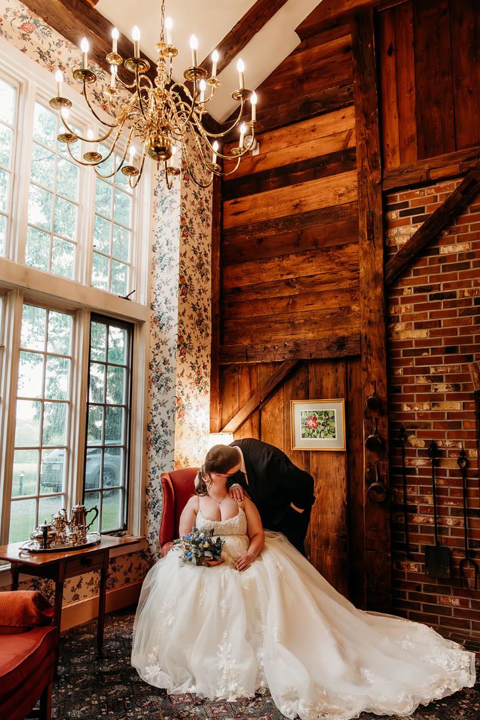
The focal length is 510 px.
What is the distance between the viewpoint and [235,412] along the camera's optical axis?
16.6 feet

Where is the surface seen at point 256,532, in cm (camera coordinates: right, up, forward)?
(11, -113, 335)

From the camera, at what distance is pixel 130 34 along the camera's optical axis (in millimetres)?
4429

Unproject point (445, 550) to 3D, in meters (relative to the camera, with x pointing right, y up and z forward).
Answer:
(1.53, -1.42, 3.78)

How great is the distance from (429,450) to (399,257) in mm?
1575

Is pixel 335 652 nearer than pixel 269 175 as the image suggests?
Yes

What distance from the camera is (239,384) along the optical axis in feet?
16.8

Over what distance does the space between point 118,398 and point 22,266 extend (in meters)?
1.45

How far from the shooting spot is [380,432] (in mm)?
4129

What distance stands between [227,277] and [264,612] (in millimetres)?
3383

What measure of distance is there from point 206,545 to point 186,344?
7.14ft

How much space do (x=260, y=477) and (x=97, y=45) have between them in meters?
3.69

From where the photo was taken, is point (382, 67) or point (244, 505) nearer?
point (244, 505)

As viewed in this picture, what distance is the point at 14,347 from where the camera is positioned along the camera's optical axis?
11.7ft

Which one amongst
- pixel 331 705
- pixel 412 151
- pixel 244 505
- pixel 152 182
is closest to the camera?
pixel 331 705

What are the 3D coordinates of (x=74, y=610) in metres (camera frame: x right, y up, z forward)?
(-1.24, -1.88, 3.83)

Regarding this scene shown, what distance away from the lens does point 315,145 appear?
16.1ft

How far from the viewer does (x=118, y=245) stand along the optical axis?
4682mm

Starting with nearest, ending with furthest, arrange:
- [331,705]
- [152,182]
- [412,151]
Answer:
[331,705] → [412,151] → [152,182]

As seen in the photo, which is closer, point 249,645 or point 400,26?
point 249,645

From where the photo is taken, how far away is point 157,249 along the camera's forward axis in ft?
16.3

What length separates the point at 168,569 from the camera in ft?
10.6

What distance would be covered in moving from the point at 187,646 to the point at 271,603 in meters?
0.53
